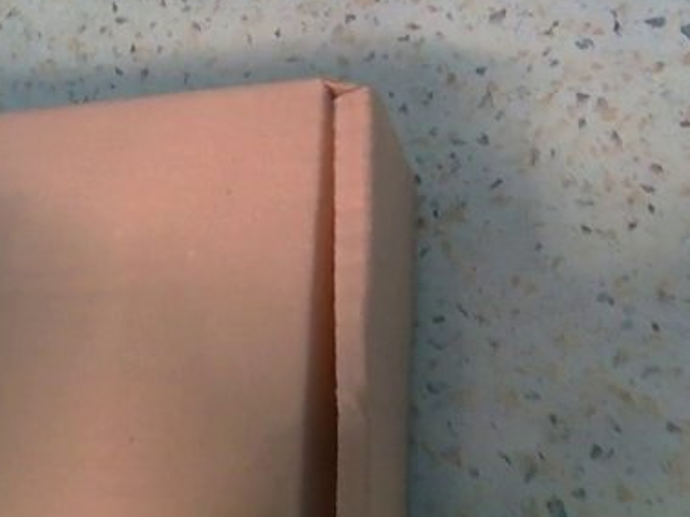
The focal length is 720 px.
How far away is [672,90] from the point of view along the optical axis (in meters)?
0.138

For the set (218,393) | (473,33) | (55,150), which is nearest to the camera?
(218,393)

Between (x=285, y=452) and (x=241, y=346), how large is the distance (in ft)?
0.055

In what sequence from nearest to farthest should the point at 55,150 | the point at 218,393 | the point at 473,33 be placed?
the point at 218,393 < the point at 55,150 < the point at 473,33

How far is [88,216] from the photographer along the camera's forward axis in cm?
11.9

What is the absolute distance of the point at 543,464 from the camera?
0.125 meters

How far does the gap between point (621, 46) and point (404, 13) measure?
48 mm

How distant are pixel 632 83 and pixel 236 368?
9.6 centimetres

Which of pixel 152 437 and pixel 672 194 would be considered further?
pixel 672 194

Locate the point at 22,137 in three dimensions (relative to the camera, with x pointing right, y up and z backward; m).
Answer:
(-0.055, 0.020, -0.127)

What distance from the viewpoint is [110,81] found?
7.14 inches

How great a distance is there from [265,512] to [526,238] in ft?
0.241

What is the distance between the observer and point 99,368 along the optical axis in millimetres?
111

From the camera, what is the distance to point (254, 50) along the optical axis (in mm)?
171

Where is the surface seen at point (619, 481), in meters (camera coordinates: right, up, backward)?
(0.048, -0.039, -0.121)

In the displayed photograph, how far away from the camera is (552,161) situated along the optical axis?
14.1 cm

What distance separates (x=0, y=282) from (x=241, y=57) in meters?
0.079

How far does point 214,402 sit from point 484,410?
0.176 feet

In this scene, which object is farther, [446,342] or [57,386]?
[446,342]

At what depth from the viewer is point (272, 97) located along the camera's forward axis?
114mm

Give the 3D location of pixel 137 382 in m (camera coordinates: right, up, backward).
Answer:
(-0.031, -0.019, -0.108)

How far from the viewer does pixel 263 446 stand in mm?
99

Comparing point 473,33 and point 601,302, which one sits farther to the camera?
point 473,33
